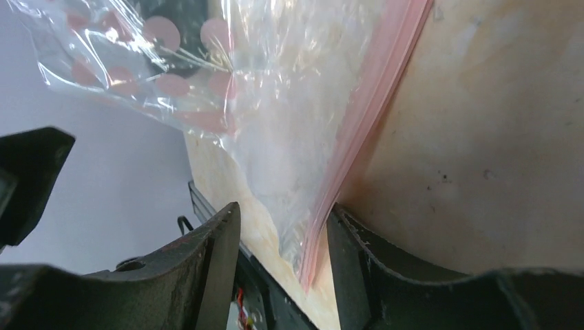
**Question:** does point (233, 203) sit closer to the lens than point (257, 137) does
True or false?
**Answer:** True.

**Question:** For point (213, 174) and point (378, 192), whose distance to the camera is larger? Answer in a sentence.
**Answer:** Point (213, 174), it's more distant.

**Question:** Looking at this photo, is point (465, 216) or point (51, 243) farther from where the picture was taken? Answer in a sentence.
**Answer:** The farther one is point (51, 243).

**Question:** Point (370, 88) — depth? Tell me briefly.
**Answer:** About 11.0 cm from the camera.

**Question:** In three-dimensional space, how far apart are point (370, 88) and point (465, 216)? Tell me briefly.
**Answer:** Best guess: 5.4 cm.

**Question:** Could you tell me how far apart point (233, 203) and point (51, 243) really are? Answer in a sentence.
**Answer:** It comes to 56.1 cm.

